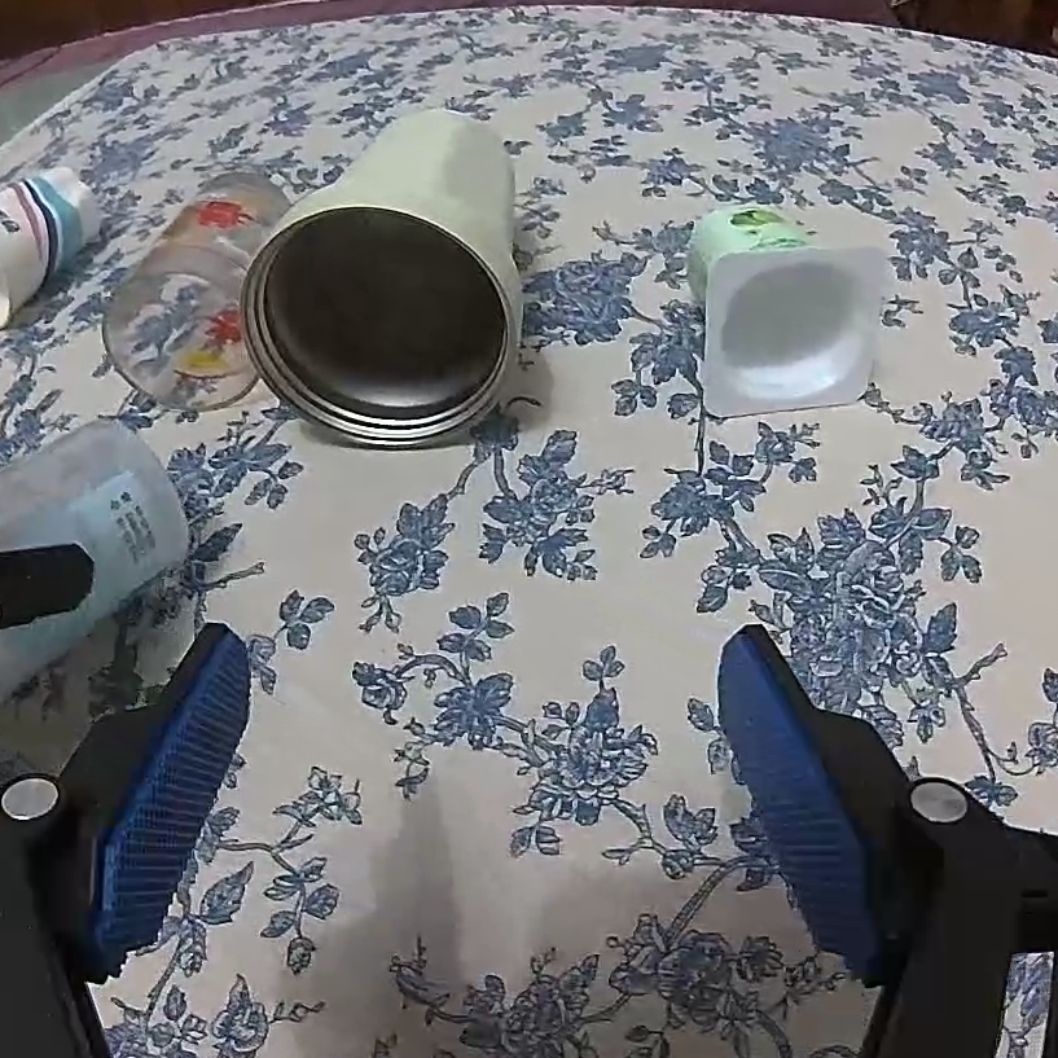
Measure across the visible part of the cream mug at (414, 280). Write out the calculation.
True size ≈ 8.9 cm
Edges: (241, 294), (519, 272)
Apparent size = sqrt((519 - 241)^2 + (294 - 272)^2) = 279 px
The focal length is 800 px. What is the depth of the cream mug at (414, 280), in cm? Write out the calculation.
Depth = focal length * true size / apparent size = 800 * 8.9 / 279 = 25.5 cm
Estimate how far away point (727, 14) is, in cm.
60.6
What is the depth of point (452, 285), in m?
0.28
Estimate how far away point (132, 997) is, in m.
0.15
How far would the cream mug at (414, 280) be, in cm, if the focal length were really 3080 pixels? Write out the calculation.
Depth = focal length * true size / apparent size = 3080 * 8.9 / 279 = 98.3 cm
